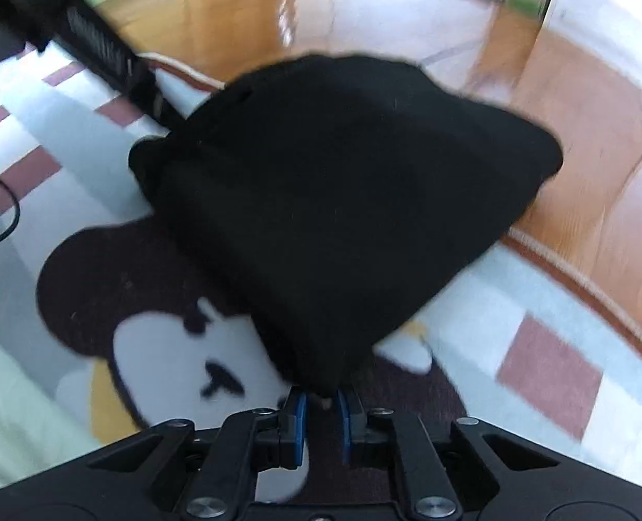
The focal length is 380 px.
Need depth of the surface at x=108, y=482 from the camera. 5.1 cm
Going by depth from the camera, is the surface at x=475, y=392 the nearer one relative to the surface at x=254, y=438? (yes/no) no
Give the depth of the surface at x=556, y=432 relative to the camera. 17.9 cm
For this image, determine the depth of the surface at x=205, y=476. 5.8 cm
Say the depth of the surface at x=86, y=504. 4.4 cm
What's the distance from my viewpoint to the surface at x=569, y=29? 80.3 cm
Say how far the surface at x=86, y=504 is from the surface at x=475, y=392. 19.9 cm
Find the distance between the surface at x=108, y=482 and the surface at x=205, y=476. 1.8 cm
